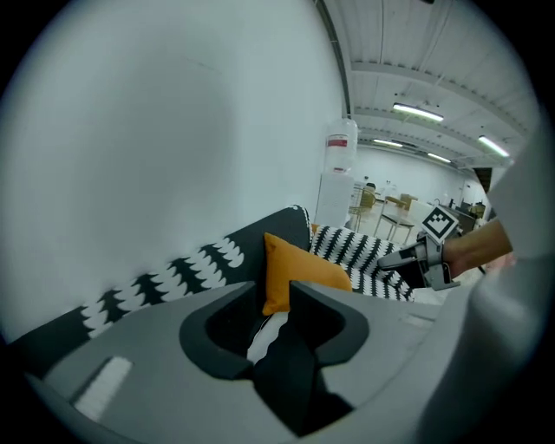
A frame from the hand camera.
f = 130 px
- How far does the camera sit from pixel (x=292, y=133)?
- 48.8 centimeters
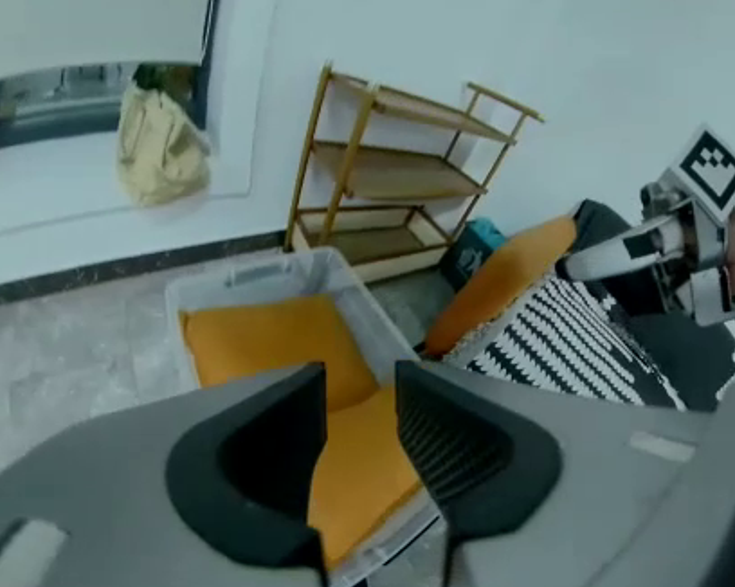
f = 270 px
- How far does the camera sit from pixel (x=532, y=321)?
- 64.4 centimeters
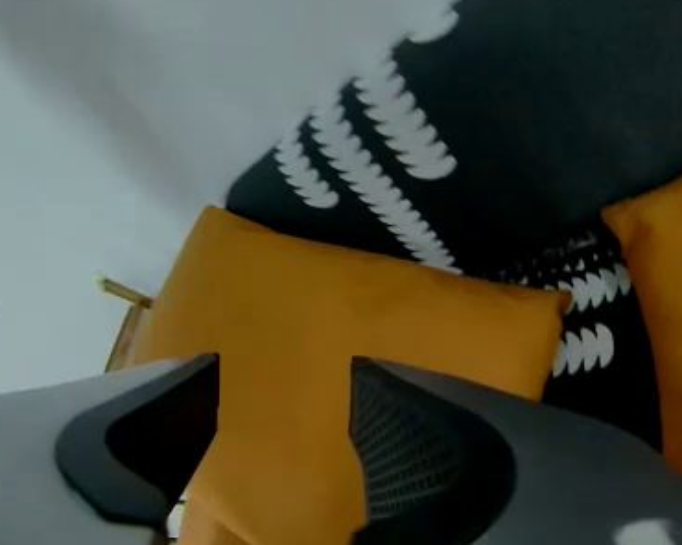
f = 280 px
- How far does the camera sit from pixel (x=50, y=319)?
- 59.6 centimeters
